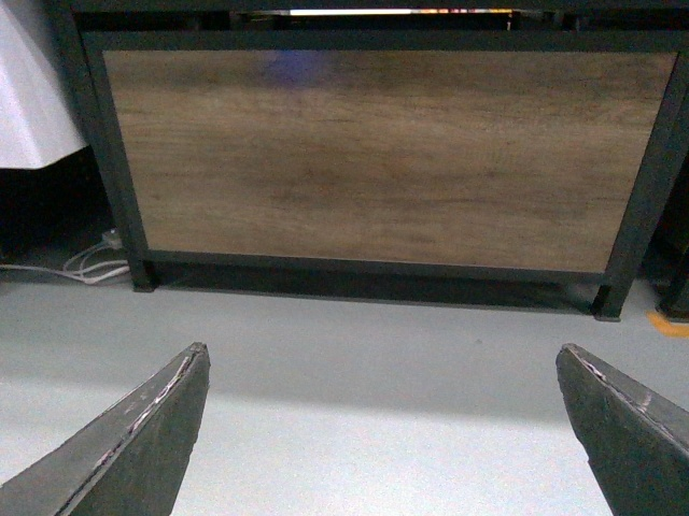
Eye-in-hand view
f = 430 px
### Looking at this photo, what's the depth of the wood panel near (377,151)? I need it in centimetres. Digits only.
78.7

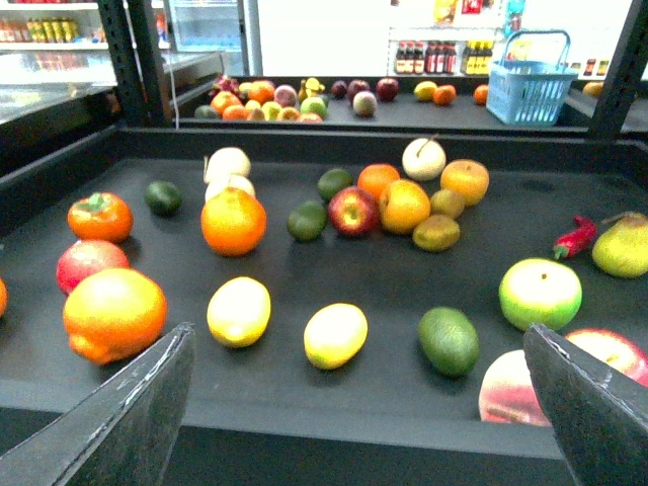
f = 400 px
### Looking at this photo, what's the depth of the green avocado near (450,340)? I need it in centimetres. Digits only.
40.4

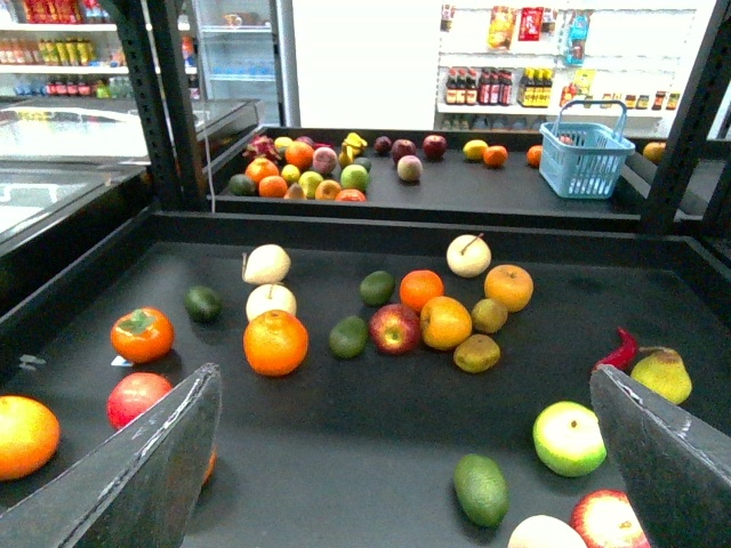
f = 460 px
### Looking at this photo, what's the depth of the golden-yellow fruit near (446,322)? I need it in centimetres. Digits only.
71.4

